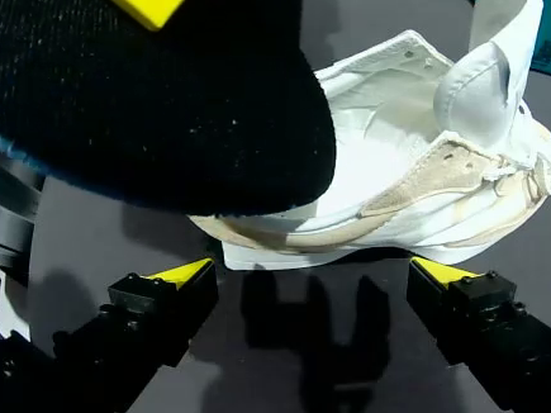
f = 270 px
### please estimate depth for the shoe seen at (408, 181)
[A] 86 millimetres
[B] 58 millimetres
[A] 86 millimetres

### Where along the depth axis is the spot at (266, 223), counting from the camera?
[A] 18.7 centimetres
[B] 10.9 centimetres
[B] 10.9 centimetres

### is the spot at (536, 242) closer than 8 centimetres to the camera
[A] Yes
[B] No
[B] No

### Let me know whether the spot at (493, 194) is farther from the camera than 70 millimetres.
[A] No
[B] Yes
[B] Yes

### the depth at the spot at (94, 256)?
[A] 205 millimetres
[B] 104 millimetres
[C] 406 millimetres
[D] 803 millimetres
[A] 205 millimetres

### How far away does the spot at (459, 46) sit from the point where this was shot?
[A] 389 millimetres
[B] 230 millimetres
[B] 230 millimetres

